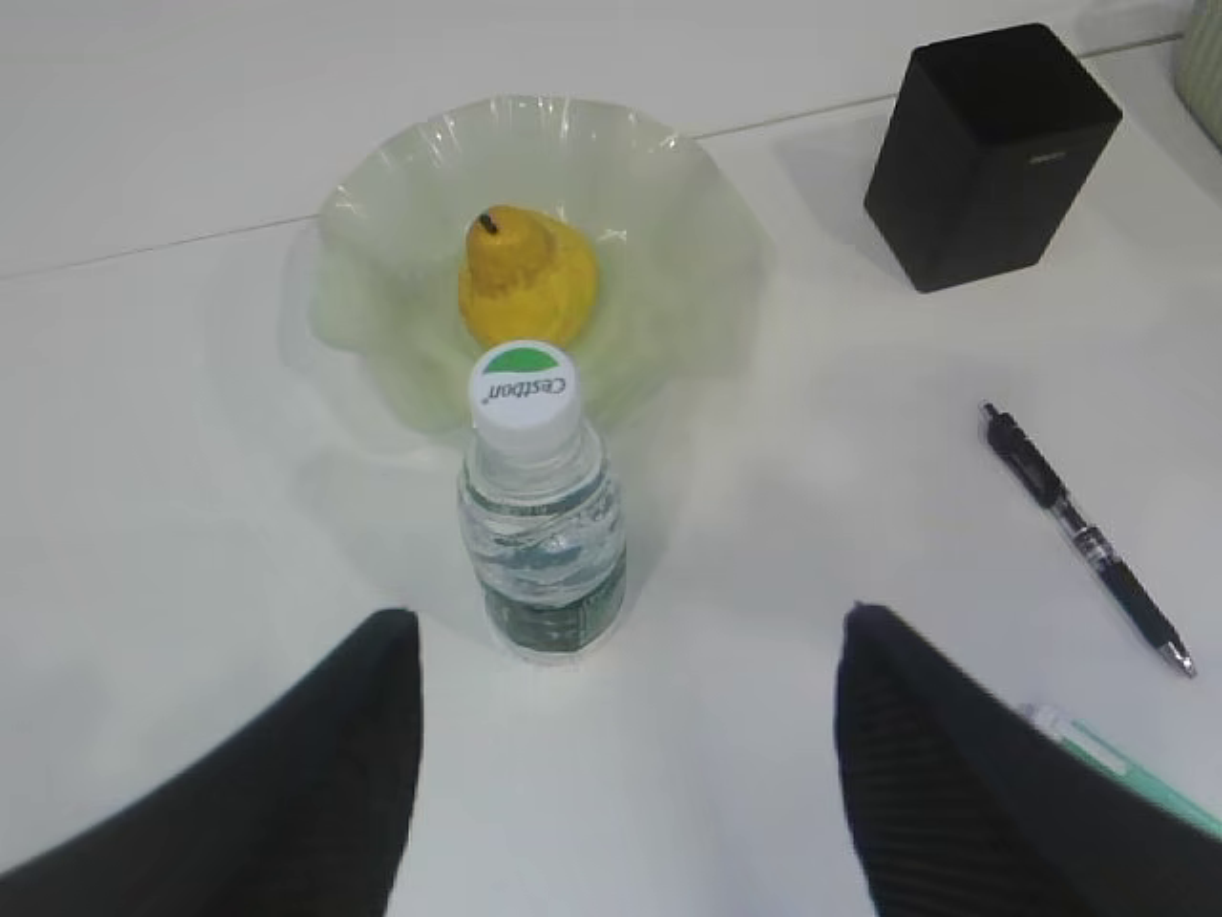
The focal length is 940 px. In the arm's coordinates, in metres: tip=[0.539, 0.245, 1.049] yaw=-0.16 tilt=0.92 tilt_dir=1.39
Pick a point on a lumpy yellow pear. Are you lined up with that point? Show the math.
Lumpy yellow pear: pixel (526, 283)
Where the gripper would land, going straight down: (599, 898)
Error right in the picture ≈ -0.039 m
Error up in the picture ≈ 0.247 m
Picture right, in the arm's axes = (cos(yaw), sin(yaw)) = (cos(-0.16), sin(-0.16)) = (0.987, -0.159)
Picture up, in the arm's axes = (-sin(yaw), cos(yaw)) = (0.159, 0.987)
Move = error right * picture right + error up * picture up = -0.039 * (0.987, -0.159) + 0.247 * (0.159, 0.987) = (0.001, 0.250) m
Goal = tip + move = (0.539, 0.245) + (0.001, 0.250) = (0.540, 0.495) m
Length of the move = sqrt(0.001^2 + 0.250^2) = 0.250 m
Lined up (within 0.02 m)? 0.250 >= 0.02, so no
